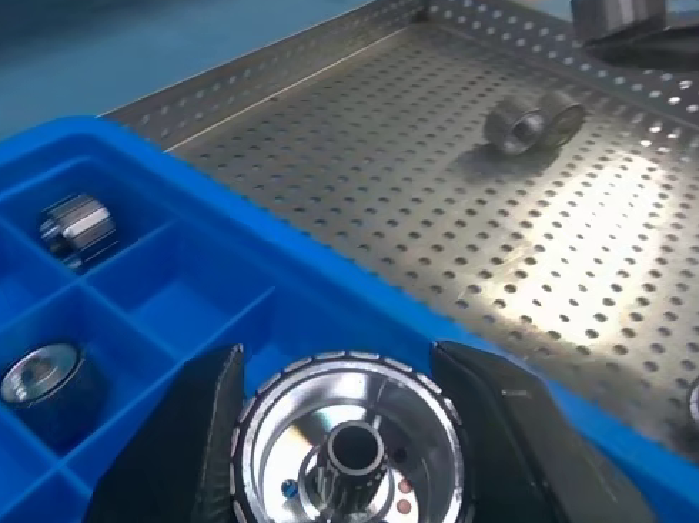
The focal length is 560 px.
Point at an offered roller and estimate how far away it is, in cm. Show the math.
Position in the image: (353, 500)
Opposite edges: (235, 498), (462, 457)
Size in the image = √((462 - 235)² + (498 - 457)²) = 231 px
Physical size ≈ 3.4 cm
Depth = focal length · physical size / size in the image = 560 · 3.4 / 231 = 8.2 cm
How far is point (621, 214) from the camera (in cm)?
34.8
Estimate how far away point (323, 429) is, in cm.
9.2
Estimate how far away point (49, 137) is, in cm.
23.6
